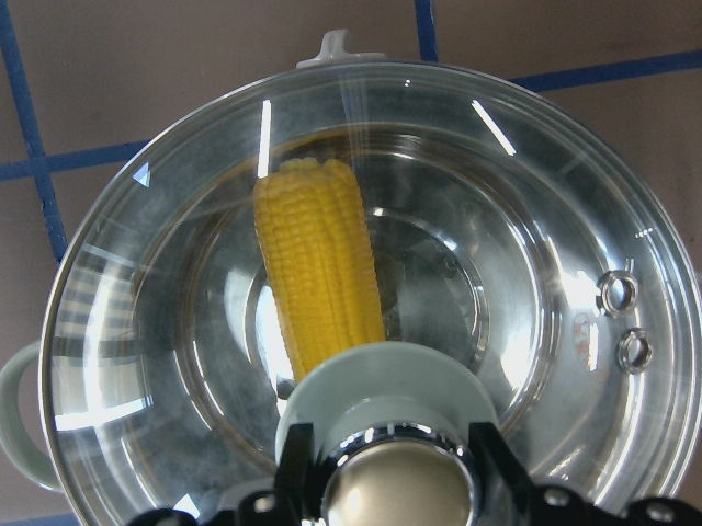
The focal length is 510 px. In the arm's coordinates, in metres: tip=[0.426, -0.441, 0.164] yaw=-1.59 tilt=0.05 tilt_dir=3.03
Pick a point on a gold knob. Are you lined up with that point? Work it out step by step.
Gold knob: at (402, 488)
Where the gripper would land: (392, 449)
Gap right in the image ≈ 0.001 m
Gap up in the image ≈ 0.005 m (measured in the arm's xy plane; from this camera angle, the point appears below the landing spot)
Image right, in the arm's axes = (cos(yaw), sin(yaw)) = (cos(-1.59), sin(-1.59)) = (-0.019, -1.000)
Image up, in the arm's axes = (-sin(yaw), cos(yaw)) = (1.000, -0.019)
Move = gap right * image right + gap up * image up = 0.001 * (-0.019, -1.000) + 0.005 * (1.000, -0.019) = (0.005, -0.001) m
Target = tip + move = (0.426, -0.441) + (0.005, -0.001) = (0.431, -0.442) m
Distance to move = sqrt(0.005^2 + (-0.001)^2) = 0.005 m
Lined up (within 0.02 m)? 0.005 < 0.02, so yes
